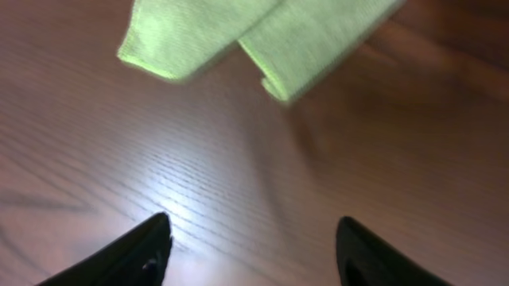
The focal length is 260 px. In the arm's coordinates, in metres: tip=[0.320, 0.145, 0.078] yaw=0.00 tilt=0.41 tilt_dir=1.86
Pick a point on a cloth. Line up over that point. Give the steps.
Cloth: pixel (183, 31)
Spot straight below the gripper: (268, 186)
Offset right in the image ≈ -0.059 m
Offset up in the image ≈ 0.108 m
Image right, in the arm's axes = (cos(yaw), sin(yaw)) = (cos(0.00), sin(0.00)) = (1.000, 0.000)
Image up, in the arm's axes = (-sin(yaw), cos(yaw)) = (0.000, 1.000)
Move = offset right × image right + offset up × image up = -0.059 × (1.000, 0.000) + 0.108 × (0.000, 1.000) = (-0.059, 0.108) m
Target = tip + move = (0.320, 0.145) + (-0.059, 0.108) = (0.261, 0.253) m
Length of the move = √((-0.059)² + 0.108²) = 0.123 m
Lined up before moving (within 0.02 m)? 0.123 ≥ 0.02, so no
